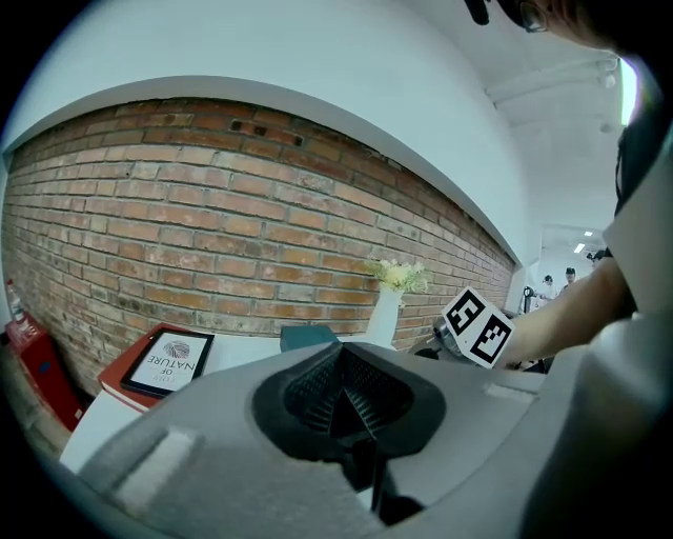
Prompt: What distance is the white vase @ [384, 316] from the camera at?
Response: ~485 millimetres

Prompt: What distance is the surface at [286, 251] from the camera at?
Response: ~459 millimetres

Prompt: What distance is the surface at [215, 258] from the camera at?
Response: ~381 millimetres

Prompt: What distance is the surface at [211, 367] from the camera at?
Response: ~278 millimetres

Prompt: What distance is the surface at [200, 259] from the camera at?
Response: ~364 millimetres

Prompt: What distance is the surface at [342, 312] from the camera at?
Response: ~569 millimetres

